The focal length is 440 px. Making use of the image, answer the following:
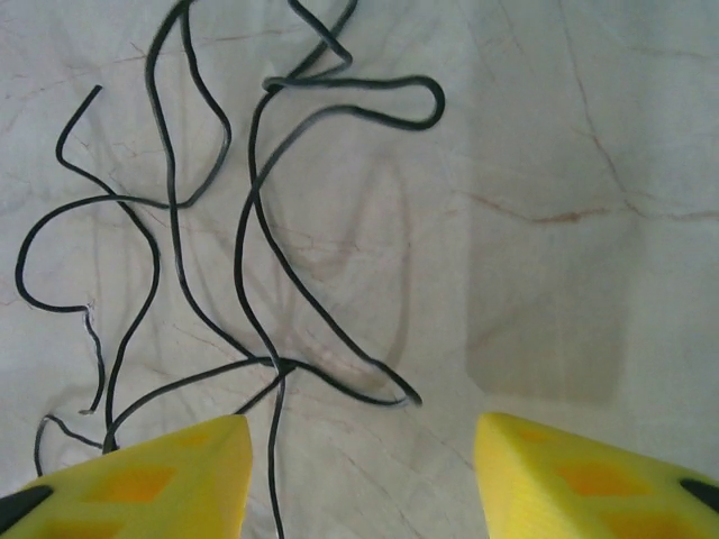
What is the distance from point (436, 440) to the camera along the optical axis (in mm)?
105

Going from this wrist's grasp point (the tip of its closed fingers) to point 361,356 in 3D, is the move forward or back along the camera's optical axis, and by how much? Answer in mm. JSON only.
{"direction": "forward", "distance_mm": 17}

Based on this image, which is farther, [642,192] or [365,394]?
[365,394]

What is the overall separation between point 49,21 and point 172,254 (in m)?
0.09

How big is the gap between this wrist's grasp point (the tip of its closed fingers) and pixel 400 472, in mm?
25

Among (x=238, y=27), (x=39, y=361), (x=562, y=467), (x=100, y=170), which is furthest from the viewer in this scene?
(x=39, y=361)

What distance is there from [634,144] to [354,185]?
2.24 inches

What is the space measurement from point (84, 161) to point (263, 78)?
79 millimetres

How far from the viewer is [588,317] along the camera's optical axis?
3.39 inches

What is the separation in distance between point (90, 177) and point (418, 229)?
0.12 metres

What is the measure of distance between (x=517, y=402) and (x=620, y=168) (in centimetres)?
5.1

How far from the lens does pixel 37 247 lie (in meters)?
0.17

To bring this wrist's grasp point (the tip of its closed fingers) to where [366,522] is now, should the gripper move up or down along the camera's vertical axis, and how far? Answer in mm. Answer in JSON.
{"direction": "down", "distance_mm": 32}

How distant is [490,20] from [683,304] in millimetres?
65

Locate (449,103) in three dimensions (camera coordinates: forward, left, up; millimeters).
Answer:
(93, -20, 35)

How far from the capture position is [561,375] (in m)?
0.09

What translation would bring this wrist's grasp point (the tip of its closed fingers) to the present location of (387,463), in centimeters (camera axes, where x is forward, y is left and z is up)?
(1.9, -0.7, -1.4)

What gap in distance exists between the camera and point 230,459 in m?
0.08

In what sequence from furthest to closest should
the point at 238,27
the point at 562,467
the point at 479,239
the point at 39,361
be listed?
1. the point at 39,361
2. the point at 238,27
3. the point at 479,239
4. the point at 562,467

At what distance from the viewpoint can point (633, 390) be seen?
84 mm

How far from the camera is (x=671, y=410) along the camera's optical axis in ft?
0.27

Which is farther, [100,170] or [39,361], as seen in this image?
[39,361]

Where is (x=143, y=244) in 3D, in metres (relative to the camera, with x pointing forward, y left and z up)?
(0.142, 0.068, 0.009)

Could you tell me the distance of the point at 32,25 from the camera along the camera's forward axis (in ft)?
0.50

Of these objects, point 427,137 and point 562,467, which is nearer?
point 562,467

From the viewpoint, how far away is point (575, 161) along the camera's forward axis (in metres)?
0.08

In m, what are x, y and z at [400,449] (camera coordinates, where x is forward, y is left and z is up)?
(0.109, -0.011, -0.044)
